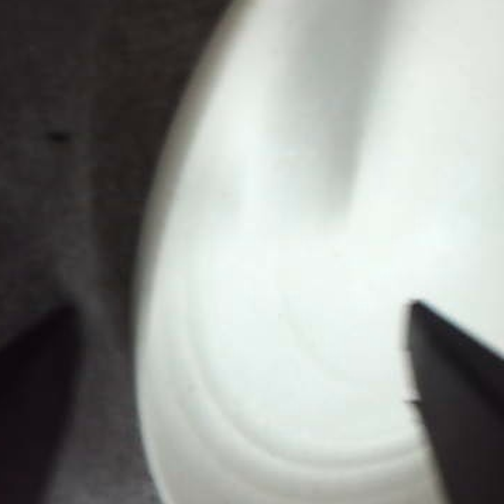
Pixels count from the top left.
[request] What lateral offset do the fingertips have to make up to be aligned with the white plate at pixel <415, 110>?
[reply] 3.6 centimeters to the right.
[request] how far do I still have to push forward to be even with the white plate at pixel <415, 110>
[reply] Roughly 3.0 centimeters.
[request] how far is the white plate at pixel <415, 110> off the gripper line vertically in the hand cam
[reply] 3.4 centimeters up.
